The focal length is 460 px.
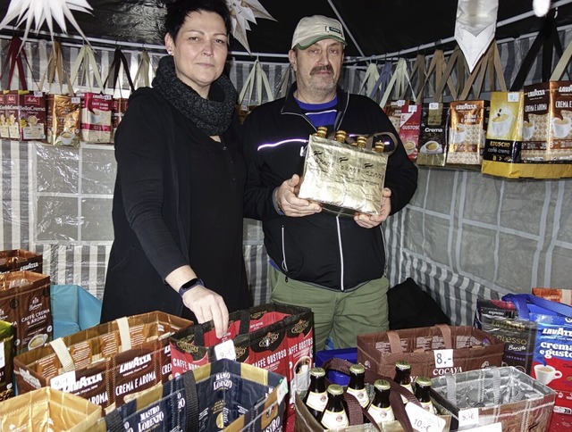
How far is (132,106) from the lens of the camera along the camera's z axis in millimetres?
1254

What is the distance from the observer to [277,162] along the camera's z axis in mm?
1784

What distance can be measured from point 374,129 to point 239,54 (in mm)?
1495

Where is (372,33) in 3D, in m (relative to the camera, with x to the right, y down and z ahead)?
(0.48, -1.03, 2.57)

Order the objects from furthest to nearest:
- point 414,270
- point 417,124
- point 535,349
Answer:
point 414,270 → point 417,124 → point 535,349

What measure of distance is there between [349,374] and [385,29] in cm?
200

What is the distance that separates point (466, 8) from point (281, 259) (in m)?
1.09

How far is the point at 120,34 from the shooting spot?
8.79 feet

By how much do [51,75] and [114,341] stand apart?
2234 millimetres

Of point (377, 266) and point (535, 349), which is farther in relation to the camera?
point (377, 266)

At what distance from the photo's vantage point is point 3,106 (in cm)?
268

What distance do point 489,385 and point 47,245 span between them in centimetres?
279

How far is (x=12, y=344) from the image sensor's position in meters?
1.04

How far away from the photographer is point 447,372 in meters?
1.20

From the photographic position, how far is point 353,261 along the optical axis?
67.6 inches

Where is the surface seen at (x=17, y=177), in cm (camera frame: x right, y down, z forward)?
(-170, -25, 291)

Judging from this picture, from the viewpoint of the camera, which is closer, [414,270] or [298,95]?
[298,95]

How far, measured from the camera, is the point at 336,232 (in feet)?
5.61

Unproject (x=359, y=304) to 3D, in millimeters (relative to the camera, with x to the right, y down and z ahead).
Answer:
(286, 345, 1776)

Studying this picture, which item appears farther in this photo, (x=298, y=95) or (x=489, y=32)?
(x=298, y=95)

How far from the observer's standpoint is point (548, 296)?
4.93ft

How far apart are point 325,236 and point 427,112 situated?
1013 mm

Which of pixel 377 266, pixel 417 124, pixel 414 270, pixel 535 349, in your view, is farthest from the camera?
pixel 414 270
